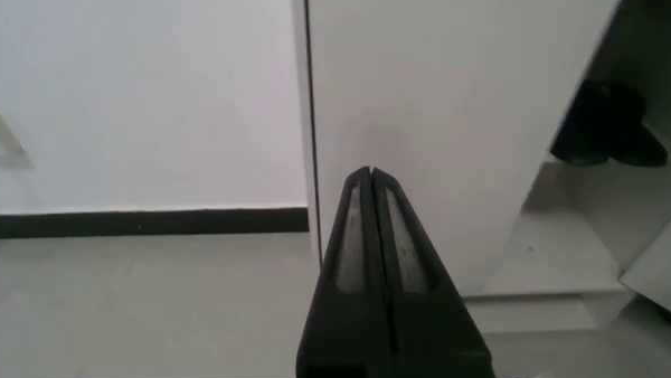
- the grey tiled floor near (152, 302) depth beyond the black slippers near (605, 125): 21.3 centimetres
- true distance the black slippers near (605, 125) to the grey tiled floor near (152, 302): 81.5 centimetres
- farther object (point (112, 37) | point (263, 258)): point (263, 258)
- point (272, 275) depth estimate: 74.3 centimetres
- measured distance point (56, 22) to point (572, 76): 66.9 centimetres
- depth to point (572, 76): 32.5 centimetres
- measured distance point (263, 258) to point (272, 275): 4.6 centimetres
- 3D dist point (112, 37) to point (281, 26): 25.4 centimetres
